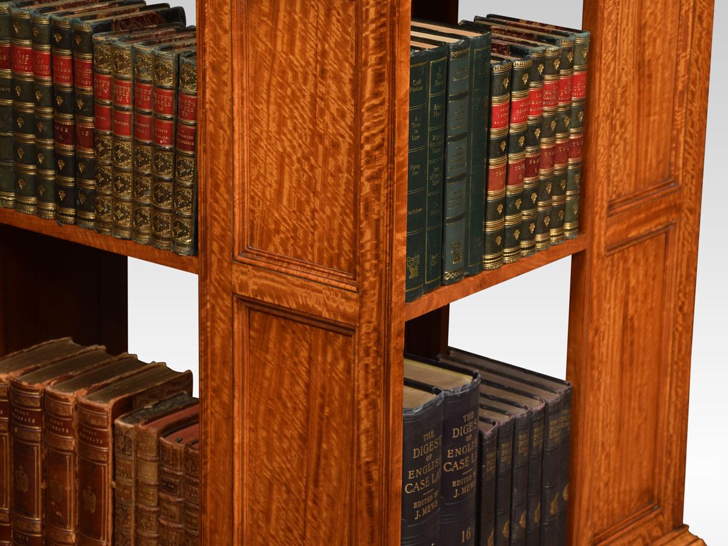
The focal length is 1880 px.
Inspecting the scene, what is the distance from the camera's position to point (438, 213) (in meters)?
3.33

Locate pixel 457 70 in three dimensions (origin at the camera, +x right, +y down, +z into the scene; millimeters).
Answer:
(163, -354, 3280)

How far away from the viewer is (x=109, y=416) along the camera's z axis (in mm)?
3718

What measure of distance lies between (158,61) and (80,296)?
2.86ft

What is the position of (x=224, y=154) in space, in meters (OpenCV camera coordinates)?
(-0.25, -0.21, 3.32)

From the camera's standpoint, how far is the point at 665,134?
3.91 m

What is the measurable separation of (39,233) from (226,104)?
84 cm

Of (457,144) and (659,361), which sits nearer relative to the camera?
(457,144)

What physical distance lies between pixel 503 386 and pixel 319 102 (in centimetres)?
94

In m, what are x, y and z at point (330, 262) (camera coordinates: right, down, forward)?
(-0.06, -0.02, 3.25)

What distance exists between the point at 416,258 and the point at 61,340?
108 centimetres

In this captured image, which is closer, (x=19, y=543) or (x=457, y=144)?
(x=457, y=144)

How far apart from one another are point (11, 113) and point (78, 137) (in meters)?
0.18

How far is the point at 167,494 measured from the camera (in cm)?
369

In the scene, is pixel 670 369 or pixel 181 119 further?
pixel 670 369

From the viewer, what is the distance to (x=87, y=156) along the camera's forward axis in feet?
11.7

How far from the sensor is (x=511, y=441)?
3717 mm

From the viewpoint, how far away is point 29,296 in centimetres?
398

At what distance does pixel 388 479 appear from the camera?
329cm

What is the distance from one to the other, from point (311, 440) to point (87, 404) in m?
0.59

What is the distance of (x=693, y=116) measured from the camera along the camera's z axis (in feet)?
13.0
